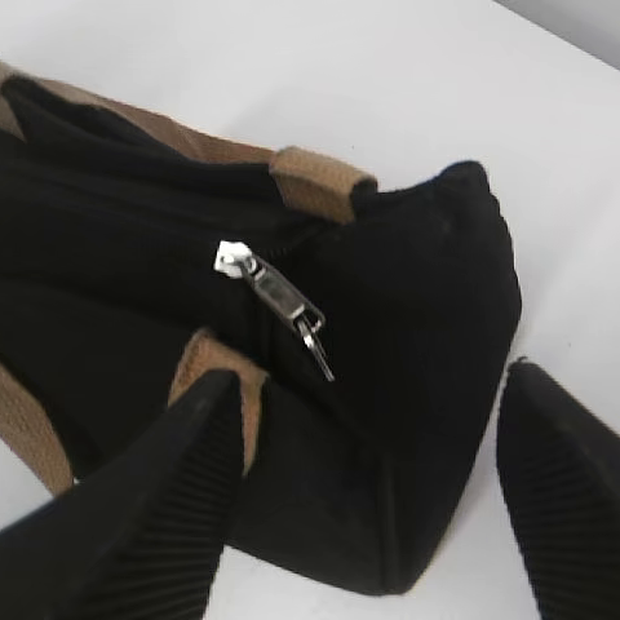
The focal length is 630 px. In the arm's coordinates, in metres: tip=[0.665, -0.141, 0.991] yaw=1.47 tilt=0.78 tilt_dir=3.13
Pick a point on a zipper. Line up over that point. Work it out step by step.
Zipper: at (279, 299)
Going straight down, the gripper lands at: (403, 481)
Offset right in the picture ≈ -0.027 m
Offset up in the picture ≈ 0.037 m
Picture right, in the arm's axes = (cos(yaw), sin(yaw)) = (cos(1.47), sin(1.47)) = (0.101, 0.995)
Picture up, in the arm's axes = (-sin(yaw), cos(yaw)) = (-0.995, 0.101)
Move = offset right × picture right + offset up × picture up = -0.027 × (0.101, 0.995) + 0.037 × (-0.995, 0.101) = (-0.040, -0.023) m
Goal = tip + move = (0.665, -0.141) + (-0.040, -0.023) = (0.625, -0.164) m
Length of the move = √((-0.040)² + (-0.023)²) = 0.046 m
Lined up before moving (within 0.02 m)? 0.046 ≥ 0.02, so no
